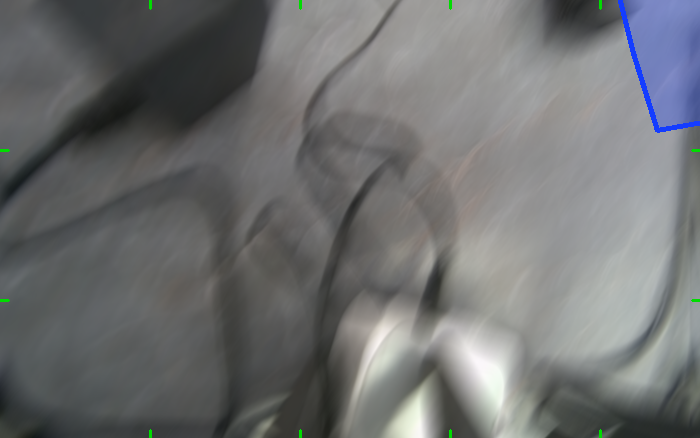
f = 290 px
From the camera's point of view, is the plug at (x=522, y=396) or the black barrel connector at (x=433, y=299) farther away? The plug.
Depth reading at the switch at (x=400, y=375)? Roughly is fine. ~91 millimeters.
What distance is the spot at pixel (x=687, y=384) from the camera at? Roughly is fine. ~234 millimeters.
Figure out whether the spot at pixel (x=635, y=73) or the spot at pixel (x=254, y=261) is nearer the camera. The spot at pixel (x=254, y=261).
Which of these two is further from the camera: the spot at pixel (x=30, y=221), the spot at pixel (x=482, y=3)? The spot at pixel (x=482, y=3).
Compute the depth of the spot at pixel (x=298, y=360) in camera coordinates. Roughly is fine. ~105 millimeters.
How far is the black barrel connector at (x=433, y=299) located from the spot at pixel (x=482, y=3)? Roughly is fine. ~133 millimeters.
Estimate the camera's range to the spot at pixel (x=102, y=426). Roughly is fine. ~85 millimeters.
